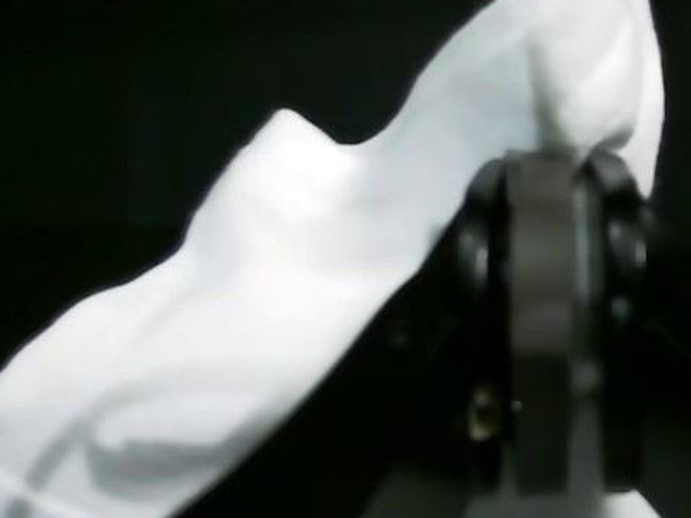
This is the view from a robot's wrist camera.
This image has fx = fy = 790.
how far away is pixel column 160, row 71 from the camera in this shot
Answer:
about 277 millimetres
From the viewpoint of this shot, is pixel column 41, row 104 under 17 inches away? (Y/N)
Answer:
Y
